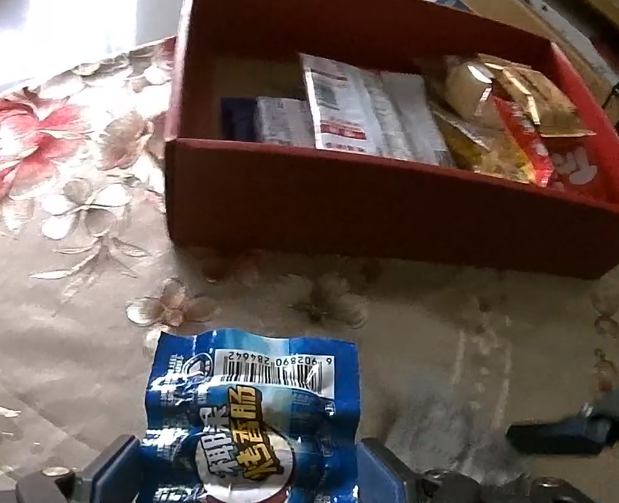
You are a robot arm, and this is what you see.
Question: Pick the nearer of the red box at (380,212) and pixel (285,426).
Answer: pixel (285,426)

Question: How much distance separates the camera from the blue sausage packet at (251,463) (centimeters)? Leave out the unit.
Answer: 12.9

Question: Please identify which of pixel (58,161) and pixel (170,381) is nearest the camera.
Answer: pixel (170,381)

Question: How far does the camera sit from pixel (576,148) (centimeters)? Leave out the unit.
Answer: 27.9

